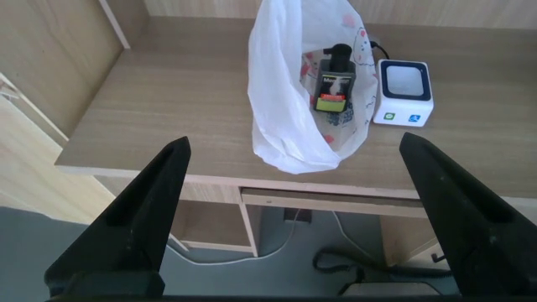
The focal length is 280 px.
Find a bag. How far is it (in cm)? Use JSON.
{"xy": [304, 138], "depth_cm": 37.1}
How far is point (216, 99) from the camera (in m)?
0.568
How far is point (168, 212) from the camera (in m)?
0.107
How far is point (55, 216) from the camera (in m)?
1.086
